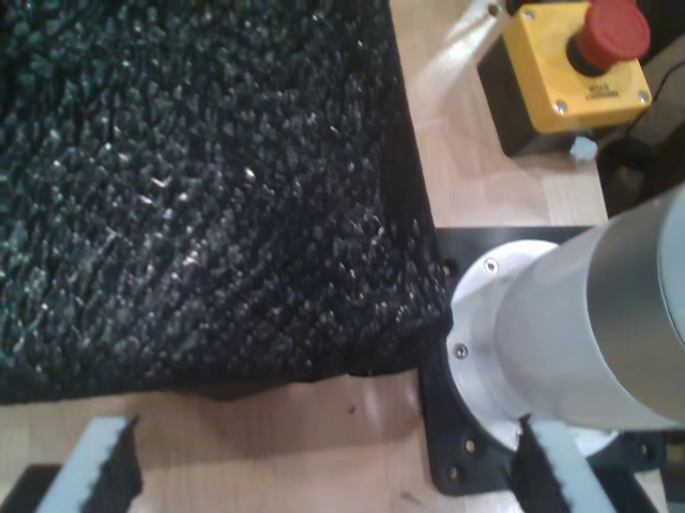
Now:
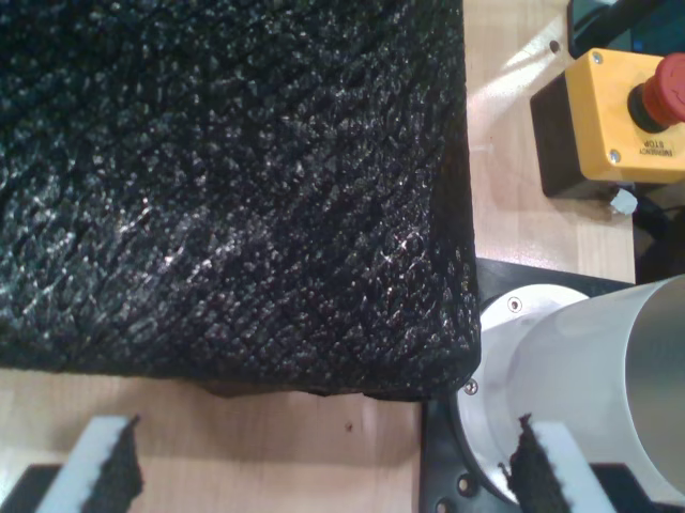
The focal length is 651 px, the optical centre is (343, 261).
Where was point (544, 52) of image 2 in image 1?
[483, 18]
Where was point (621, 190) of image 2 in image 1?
[578, 138]
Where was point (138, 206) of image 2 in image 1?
[102, 235]
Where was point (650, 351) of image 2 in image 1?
[607, 286]
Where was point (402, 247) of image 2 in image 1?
[359, 230]
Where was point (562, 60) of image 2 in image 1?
[502, 22]
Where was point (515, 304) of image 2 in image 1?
[491, 265]
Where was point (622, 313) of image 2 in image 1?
[580, 256]
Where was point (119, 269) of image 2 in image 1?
[94, 296]
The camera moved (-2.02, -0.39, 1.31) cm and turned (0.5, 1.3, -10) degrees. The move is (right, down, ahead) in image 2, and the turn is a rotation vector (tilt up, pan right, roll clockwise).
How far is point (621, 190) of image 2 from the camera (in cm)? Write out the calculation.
In image 1: (578, 138)
Lens distortion: small
With the camera's turn undone = (578, 138) rotated by (-0.5, -1.3, 10) degrees = (578, 186)
Shift in x = 578 − 621 = -43 px
Pixels from centre = 578 − 343 = 235 px
Depth = (focal length × move right − pixels from centre × move ahead) ÷ shift = (651 × (-2.02) − 235 × 1.31) ÷ (-43) = (-1315.02 − 307.85) ÷ (-43) = -1622.87 ÷ (-43) = 37.7 cm
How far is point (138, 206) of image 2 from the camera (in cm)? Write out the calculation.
In image 1: (102, 235)
Lens distortion: small
With the camera's turn undone = (102, 235) rotated by (-0.5, -1.3, 10) degrees = (93, 197)
Shift in x = 93 − 138 = -45 px
Pixels from centre = 93 − 343 = -250 px
Depth = (focal length × move right − pixels from centre × move ahead) ÷ shift = (651 × (-2.02) − (-250) × 1.31) ÷ (-45) = (-1315.02 − (-327.5)) ÷ (-45) = -987.52 ÷ (-45) = 21.9 cm
